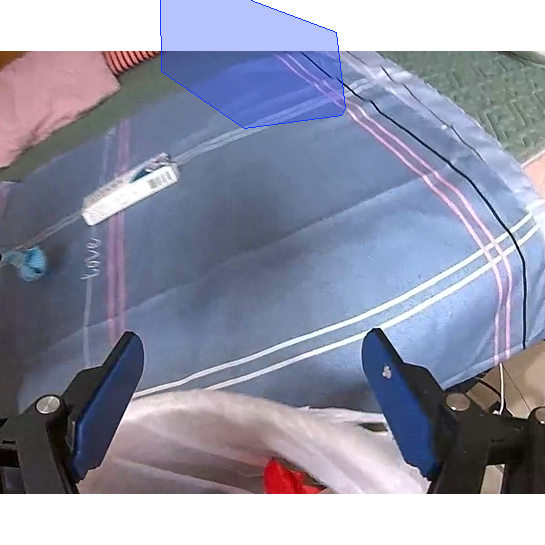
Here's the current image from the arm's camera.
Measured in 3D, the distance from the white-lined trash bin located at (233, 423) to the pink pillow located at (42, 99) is 40.0 inches.
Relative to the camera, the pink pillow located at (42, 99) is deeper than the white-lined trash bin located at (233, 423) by 21.0 inches.
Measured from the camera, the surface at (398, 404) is 3.4 inches away.
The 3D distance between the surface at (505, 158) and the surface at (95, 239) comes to 19.2 inches.
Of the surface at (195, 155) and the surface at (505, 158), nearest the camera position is the surface at (505, 158).
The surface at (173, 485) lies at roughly 9.5 inches from the camera.
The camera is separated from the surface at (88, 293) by 12.9 inches.
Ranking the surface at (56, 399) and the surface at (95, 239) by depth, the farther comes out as the surface at (95, 239).
